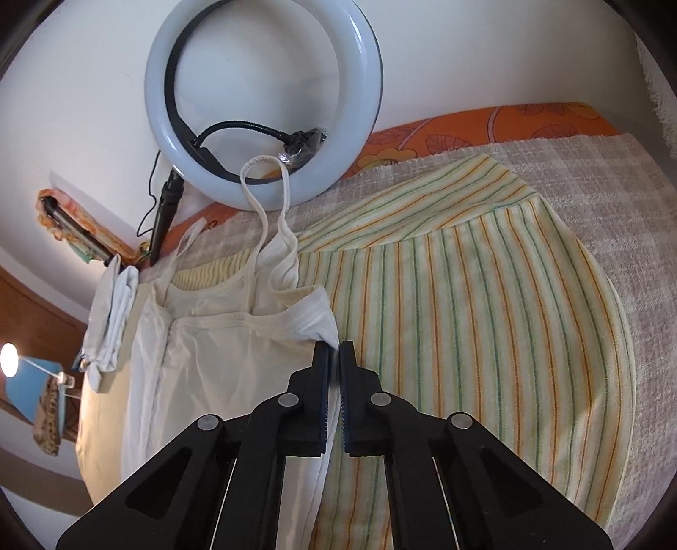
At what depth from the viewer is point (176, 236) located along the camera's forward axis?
14.98 inches

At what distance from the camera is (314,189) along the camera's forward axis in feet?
0.693

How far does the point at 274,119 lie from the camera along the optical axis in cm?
24.3

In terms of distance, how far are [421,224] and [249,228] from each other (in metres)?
0.169

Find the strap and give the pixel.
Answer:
(262,212)

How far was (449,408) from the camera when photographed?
9.5cm

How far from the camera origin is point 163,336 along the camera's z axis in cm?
22.6

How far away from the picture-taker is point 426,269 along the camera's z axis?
0.135 m

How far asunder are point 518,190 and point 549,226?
32mm

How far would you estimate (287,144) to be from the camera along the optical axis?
0.235 m

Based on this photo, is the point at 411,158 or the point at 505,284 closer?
the point at 505,284

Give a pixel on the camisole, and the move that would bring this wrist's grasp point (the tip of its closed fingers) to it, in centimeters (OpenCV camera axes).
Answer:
(220, 360), offset (-8.8, 2.4, 4.9)

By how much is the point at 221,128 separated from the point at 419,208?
0.661 feet

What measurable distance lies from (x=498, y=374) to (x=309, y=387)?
81mm

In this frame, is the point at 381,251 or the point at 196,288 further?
the point at 196,288

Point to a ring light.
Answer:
(262,102)

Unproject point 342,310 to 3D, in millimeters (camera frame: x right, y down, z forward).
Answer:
(4, 17, 146)

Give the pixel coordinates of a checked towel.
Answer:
(614, 203)

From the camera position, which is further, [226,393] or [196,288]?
[196,288]

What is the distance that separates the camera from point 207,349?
0.191 meters

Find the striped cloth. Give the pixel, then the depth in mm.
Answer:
[474, 322], 109 mm

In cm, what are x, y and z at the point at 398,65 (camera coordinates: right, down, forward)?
(6.1, -20.4, 17.8)
